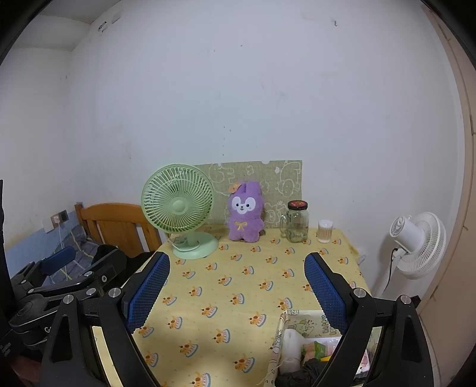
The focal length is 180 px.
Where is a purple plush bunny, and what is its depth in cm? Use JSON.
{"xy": [245, 203], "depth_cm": 66.5}
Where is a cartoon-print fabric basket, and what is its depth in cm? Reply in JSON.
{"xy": [309, 323], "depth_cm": 25.0}
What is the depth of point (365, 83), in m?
0.47
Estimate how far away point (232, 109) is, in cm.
63.4
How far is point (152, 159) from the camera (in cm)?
77.1
